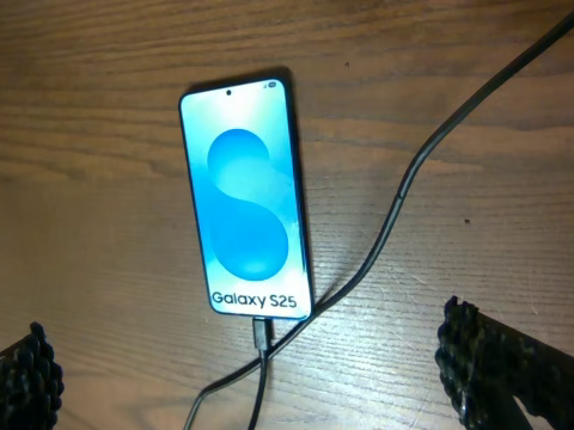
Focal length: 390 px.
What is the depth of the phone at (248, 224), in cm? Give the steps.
Real size: about 15.8 cm
Edges: (233, 79), (258, 316)
Size in pixels = sqrt((258 - 233)^2 + (316 - 79)^2) = 238 px
Distance from the camera = focal length * real size / size in pixels = 390 * 15.8 / 238 = 25.9 cm
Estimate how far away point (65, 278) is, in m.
0.35
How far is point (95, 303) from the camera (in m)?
0.34
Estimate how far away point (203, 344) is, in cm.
30.6
